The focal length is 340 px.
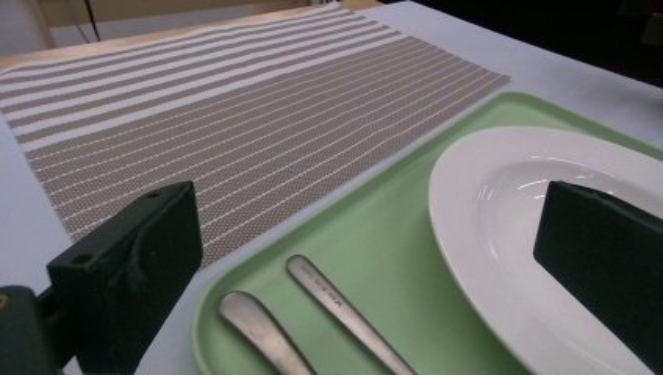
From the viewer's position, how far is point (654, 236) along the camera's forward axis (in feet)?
0.213

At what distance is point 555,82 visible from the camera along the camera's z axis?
1.361ft

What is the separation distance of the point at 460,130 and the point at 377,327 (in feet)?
0.653

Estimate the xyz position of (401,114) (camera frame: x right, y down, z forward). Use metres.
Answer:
(0.066, -0.067, 0.314)

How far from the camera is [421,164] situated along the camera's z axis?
25.7 cm

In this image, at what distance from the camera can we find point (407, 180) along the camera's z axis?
24.2 cm

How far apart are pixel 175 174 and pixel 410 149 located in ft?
0.580

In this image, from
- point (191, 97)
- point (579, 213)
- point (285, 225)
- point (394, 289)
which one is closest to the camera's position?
point (579, 213)

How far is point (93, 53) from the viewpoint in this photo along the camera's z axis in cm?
33.6

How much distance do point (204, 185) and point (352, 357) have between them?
139 millimetres

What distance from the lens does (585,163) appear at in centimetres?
23.5

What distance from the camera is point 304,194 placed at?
0.224 meters

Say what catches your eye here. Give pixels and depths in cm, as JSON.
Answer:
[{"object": "plate", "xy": [499, 194], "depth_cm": 21.9}]

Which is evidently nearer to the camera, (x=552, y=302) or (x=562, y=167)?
(x=552, y=302)

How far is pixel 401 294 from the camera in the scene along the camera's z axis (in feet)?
0.578

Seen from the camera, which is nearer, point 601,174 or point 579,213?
point 579,213

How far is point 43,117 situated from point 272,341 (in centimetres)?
24.8

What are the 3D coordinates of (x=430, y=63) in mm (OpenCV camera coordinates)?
(123, -150, 411)
